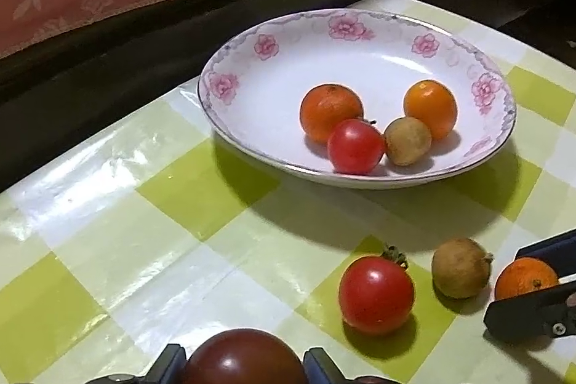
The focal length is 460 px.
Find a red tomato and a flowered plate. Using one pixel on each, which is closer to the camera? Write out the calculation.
Red tomato: at (376, 293), depth ≈ 16.7 cm
Flowered plate: at (356, 31), depth ≈ 30.1 cm
Comparison: 16.7 < 30.1
Closer to the camera: red tomato
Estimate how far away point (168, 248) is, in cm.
22.1
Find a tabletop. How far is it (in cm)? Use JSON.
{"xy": [94, 216], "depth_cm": 23.8}
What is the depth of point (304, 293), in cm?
19.9
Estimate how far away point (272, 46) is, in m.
0.30
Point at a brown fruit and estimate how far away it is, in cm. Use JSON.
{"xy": [461, 266], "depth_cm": 17.5}
